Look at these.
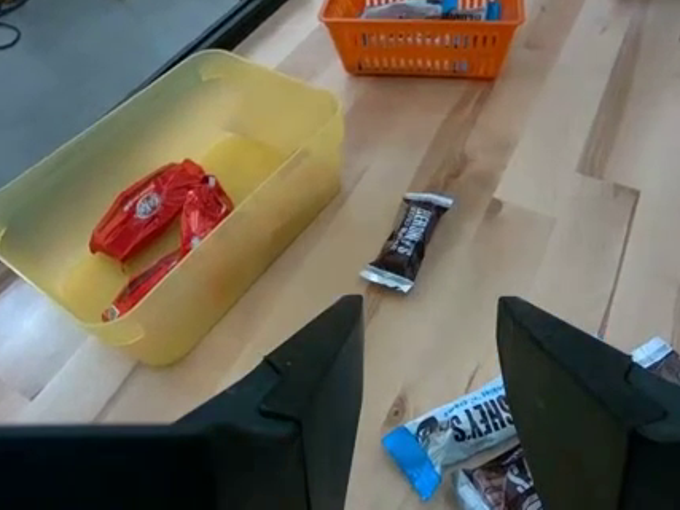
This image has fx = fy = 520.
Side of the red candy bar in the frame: left.
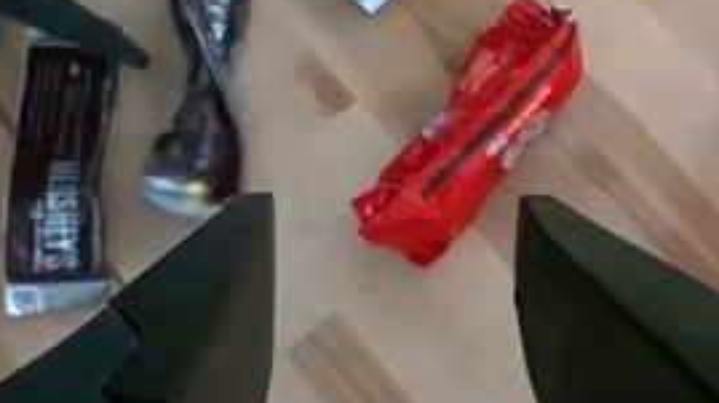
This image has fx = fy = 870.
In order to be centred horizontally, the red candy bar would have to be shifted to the left.
